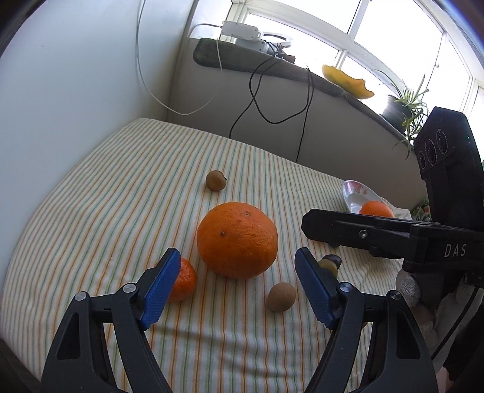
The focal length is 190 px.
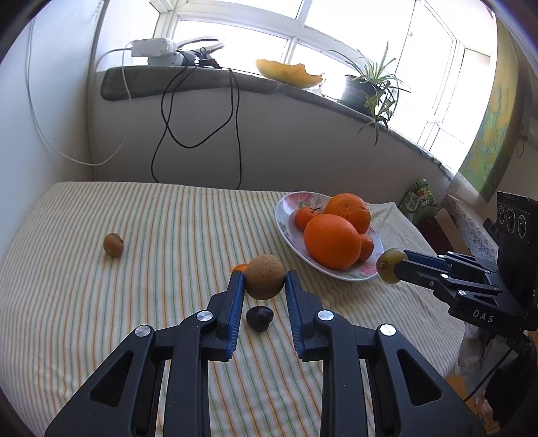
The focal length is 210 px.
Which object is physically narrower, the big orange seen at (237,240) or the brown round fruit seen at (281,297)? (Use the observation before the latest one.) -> brown round fruit
